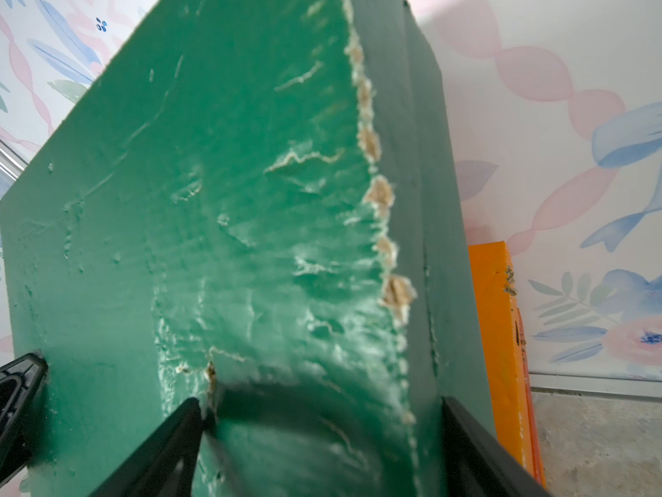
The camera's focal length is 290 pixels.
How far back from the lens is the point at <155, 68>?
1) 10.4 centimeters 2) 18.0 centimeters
1) 10.4 centimeters
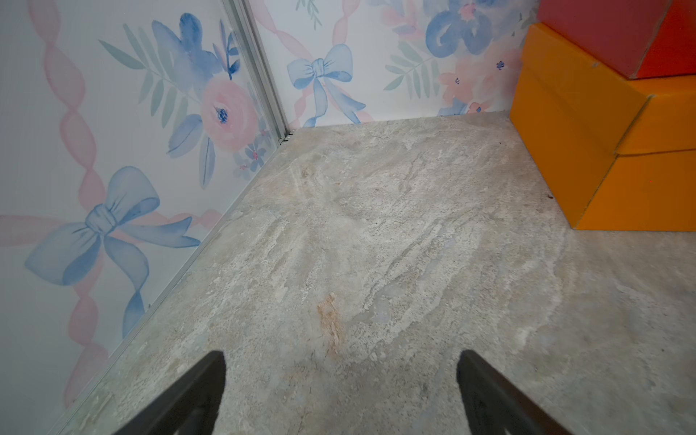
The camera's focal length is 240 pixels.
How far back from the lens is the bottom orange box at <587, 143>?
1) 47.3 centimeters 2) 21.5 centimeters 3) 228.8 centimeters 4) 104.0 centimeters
2) 21.5 centimeters
